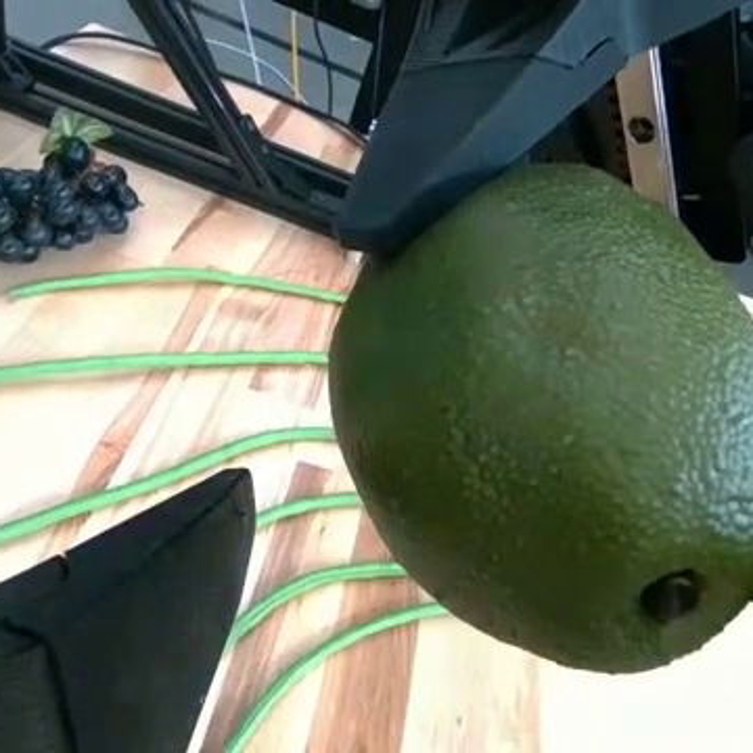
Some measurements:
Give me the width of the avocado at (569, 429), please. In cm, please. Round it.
5 cm
